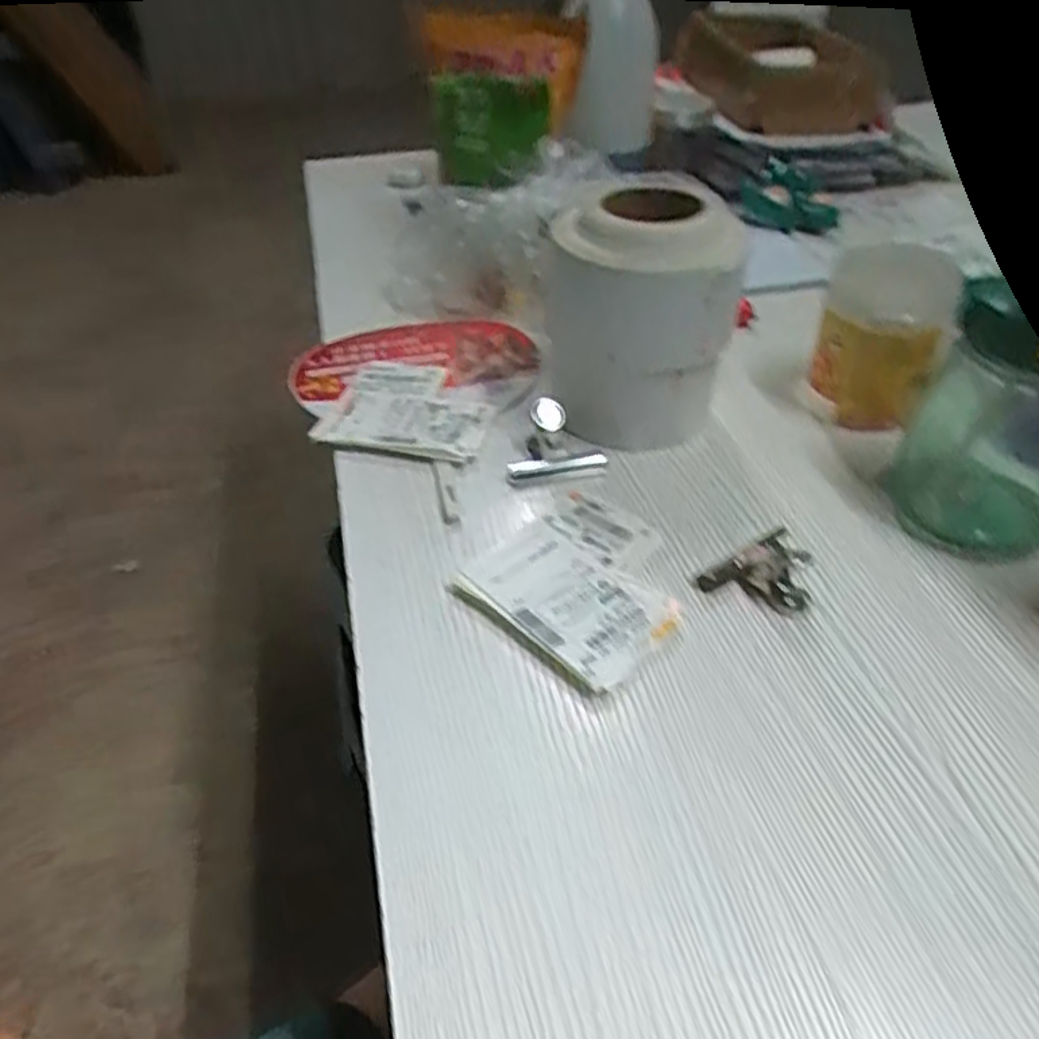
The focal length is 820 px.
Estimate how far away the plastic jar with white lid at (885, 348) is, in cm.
66.8
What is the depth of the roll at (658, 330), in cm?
65.8
